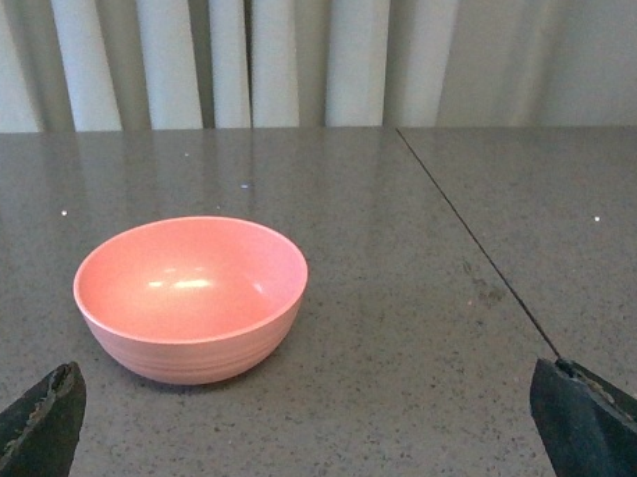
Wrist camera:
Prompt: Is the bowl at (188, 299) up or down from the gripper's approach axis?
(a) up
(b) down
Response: b

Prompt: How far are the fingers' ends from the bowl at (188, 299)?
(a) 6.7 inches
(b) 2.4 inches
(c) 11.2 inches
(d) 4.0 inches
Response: c

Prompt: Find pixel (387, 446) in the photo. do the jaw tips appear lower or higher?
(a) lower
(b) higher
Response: b

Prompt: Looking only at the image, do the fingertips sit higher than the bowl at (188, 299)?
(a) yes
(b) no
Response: b

